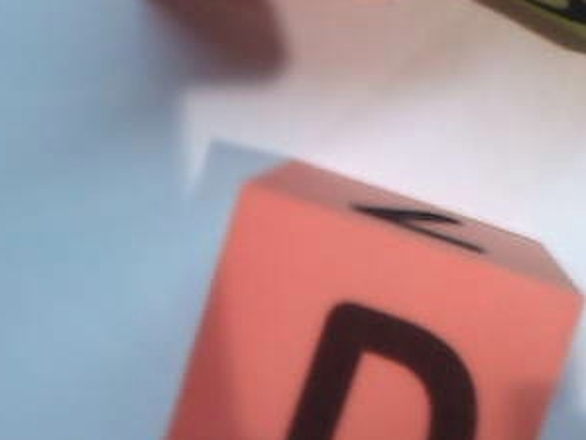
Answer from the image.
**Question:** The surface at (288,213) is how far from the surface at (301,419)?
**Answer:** 3 cm

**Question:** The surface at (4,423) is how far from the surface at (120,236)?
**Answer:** 4 cm

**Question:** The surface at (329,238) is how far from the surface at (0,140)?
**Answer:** 9 cm

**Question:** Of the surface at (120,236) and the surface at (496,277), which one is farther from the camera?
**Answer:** the surface at (120,236)

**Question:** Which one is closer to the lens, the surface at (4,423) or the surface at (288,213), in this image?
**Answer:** the surface at (288,213)

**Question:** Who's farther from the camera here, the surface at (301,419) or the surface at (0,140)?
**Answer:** the surface at (0,140)

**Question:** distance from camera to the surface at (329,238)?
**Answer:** 12 cm

